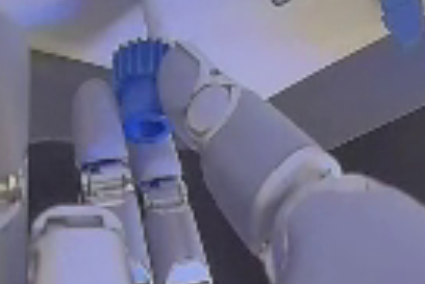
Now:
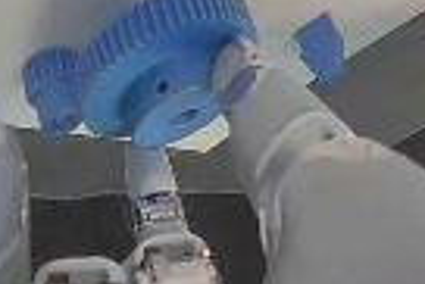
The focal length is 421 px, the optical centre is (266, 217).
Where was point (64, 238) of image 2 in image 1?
[66, 194]
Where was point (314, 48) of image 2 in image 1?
[397, 11]
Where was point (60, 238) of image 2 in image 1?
[63, 194]
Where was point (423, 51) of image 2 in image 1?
out of view
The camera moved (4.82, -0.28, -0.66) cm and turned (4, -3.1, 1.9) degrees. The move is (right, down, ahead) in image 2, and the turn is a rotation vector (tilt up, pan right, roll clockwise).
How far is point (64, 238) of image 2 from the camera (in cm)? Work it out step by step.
Same point in image 1: (66, 194)
Lens distortion: too large to triangulate
Depth ≈ 61.8 cm
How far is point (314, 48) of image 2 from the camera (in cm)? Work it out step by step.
Same point in image 1: (397, 11)
Lens distortion: too large to triangulate
Depth ≈ 19.4 cm
